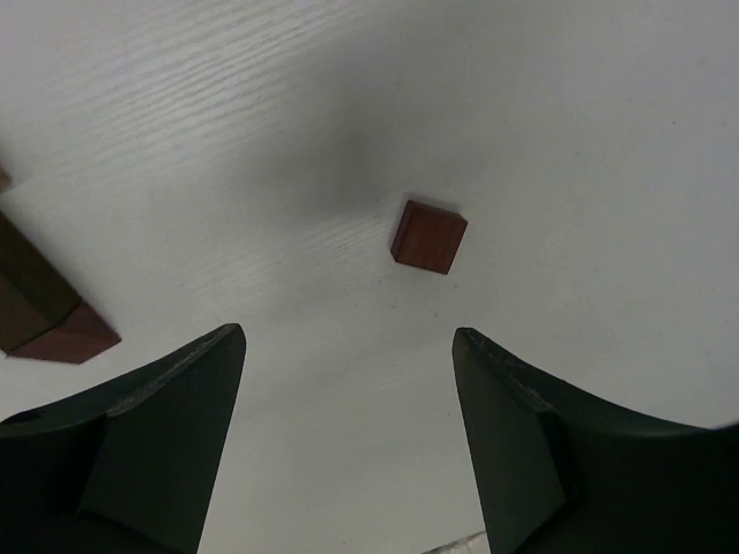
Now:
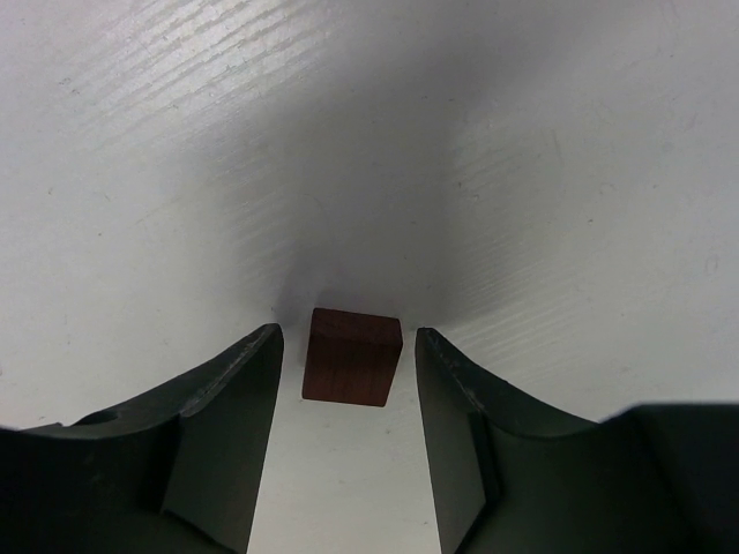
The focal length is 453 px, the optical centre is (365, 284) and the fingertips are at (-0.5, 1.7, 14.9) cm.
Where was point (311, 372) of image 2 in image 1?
[406, 238]
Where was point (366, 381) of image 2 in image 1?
[439, 251]
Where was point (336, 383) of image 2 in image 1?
[421, 248]
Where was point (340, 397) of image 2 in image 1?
[420, 261]
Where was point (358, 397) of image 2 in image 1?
[432, 263]
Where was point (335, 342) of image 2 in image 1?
[424, 214]
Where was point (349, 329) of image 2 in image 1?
[431, 211]
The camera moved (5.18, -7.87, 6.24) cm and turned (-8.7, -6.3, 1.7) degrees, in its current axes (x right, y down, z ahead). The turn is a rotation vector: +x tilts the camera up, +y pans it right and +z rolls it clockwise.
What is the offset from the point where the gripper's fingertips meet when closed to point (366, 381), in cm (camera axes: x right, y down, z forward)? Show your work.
Same point in image 1: (439, 251)
Lens distortion: small
With the camera's turn undone = (439, 251) rotated by (8.7, 6.3, -1.7) degrees = (492, 176)
Parallax in y = 176 - 381 = -205 px
Pixels from centre = 176 - 284 = -108 px
Depth = (focal length * move down - pixels from centre * move ahead) / parallax = (453 * (-7.87) - (-108) * 6.24) / (-205) = (-3565.11 - (-673.92)) / (-205) = -2891.19 / (-205) = 14.1 cm
Right of the camera = (x - centre x) * depth / focal length = (366 - 365) * 14.1 / 453 = 0.0 cm
Down from the camera = (y - centre y) * depth / focal length = (381 - 284) * 14.1 / 453 = 3.0 cm
From the fingertips = (right, down, depth) - fingertips = (0.0, 3.0, 14.1) - (-0.5, 1.7, 14.9) = (0.5, 1.3, -0.8) cm
Would the fingertips close on that exact spot? yes
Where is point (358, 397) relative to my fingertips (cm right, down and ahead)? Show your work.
Same point in image 1: (432, 263)
Lens distortion: small
With the camera's turn undone = (432, 263) rotated by (8.7, 6.3, -1.7) degrees = (484, 189)
Parallax in y = 189 - 397 = -208 px
Pixels from centre = 189 - 284 = -95 px
Depth = (focal length * move down - pixels from centre * move ahead) / parallax = (453 * (-7.87) - (-95) * 6.24) / (-208) = (-3565.11 - (-592.8)) / (-208) = -2972.31 / (-208) = 14.3 cm
Right of the camera = (x - centre x) * depth / focal length = (358 - 365) * 14.3 / 453 = -0.2 cm
Down from the camera = (y - centre y) * depth / focal length = (397 - 284) * 14.3 / 453 = 3.6 cm
From the fingertips = (right, down, depth) - fingertips = (-0.2, 3.6, 14.3) - (-0.5, 1.7, 14.9) = (0.3, 1.9, -0.6) cm
Would the fingertips close on that exact spot? yes
